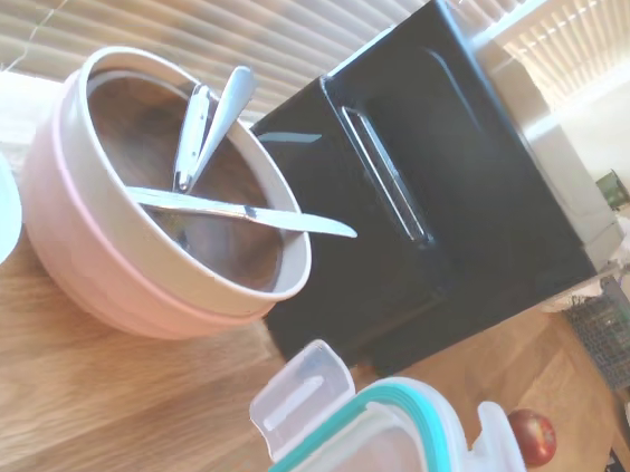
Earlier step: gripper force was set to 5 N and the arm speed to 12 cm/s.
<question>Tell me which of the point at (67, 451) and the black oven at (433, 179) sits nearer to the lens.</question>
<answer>the point at (67, 451)</answer>
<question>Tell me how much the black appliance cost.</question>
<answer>I can't tell its price from the photo.</answer>
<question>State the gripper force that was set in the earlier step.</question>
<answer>5 N</answer>
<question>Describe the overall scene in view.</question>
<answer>A wooden countertop holds a pink and cream pot with utensils in it, next to a large black appliance with a long handle. A clear container with a teal rim sits at the bottom of the view, with a round red object near it. Window blinds are visible behind the counter.</answer>
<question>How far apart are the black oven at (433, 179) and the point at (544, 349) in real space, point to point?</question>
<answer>~838 mm</answer>
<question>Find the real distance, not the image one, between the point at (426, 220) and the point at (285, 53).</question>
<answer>~291 mm</answer>
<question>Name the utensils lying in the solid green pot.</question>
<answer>The pot is pink and cream, not green; a knife is among the utensils in it.</answer>
